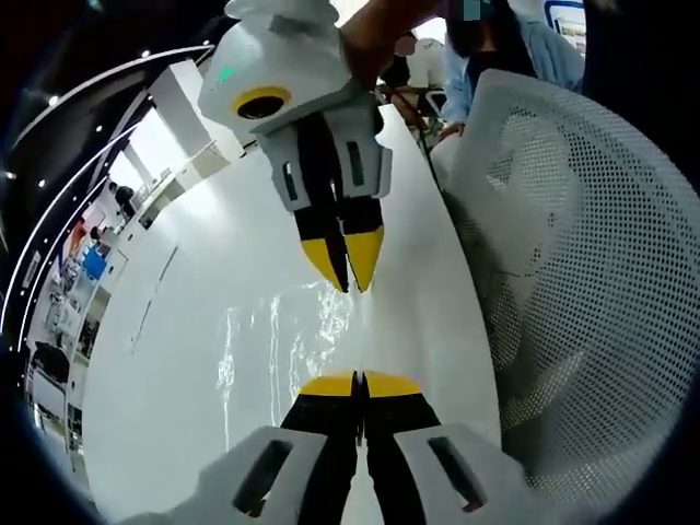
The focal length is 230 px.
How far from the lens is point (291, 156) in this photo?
138mm

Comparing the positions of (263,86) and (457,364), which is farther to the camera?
(457,364)

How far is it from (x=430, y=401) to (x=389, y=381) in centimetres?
6.4

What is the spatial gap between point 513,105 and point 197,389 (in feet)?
1.422

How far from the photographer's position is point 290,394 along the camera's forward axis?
16.6cm

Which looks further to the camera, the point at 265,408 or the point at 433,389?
the point at 265,408

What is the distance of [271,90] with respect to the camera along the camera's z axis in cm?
7.1

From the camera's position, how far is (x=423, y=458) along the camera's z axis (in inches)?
1.77

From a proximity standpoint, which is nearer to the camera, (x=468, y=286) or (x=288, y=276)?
(x=468, y=286)

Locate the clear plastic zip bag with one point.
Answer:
(287, 348)

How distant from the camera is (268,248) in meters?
0.299

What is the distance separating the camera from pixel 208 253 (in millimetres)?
360

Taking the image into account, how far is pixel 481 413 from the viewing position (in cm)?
11.5

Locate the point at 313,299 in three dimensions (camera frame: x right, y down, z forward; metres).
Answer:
(-0.042, 0.034, 0.222)

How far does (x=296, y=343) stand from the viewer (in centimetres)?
19.6

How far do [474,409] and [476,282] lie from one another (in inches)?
4.46

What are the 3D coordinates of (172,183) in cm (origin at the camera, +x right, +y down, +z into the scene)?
(-248.9, -109.9, 223.9)

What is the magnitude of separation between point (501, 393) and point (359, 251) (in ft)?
0.492
